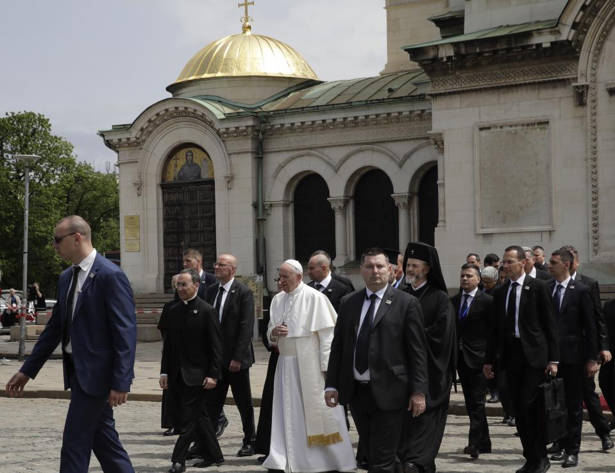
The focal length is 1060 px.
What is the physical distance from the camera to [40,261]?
178ft

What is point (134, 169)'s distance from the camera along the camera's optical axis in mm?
33844

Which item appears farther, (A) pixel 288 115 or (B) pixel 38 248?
(B) pixel 38 248

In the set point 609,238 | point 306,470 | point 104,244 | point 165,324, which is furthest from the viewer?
point 104,244

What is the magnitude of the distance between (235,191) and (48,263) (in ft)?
83.5

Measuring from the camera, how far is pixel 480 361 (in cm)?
1122

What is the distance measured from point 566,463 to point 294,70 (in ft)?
85.8

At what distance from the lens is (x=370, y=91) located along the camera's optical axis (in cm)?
3200

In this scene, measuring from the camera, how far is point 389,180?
30.6 m

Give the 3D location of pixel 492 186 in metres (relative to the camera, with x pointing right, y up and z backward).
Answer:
(4.14, 1.11, -23.55)

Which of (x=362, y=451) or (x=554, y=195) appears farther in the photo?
(x=554, y=195)

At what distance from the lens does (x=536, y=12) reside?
23828 mm

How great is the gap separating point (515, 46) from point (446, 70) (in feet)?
6.15

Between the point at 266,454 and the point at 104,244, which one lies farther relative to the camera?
the point at 104,244

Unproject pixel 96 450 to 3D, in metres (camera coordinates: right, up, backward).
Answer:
(-1.49, -1.52, -7.48)

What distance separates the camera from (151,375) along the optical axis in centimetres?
1905

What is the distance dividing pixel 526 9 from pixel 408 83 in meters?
7.65

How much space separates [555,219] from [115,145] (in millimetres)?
16245

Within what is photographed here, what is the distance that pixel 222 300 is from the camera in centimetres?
1156

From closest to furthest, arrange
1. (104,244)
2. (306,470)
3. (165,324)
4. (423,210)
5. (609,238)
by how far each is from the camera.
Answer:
(306,470) < (165,324) < (609,238) < (423,210) < (104,244)

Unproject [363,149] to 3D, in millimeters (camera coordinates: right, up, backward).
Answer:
(1635, 2518, -30578)

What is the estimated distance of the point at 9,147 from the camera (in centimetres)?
5447

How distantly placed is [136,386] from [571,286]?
28.0 feet
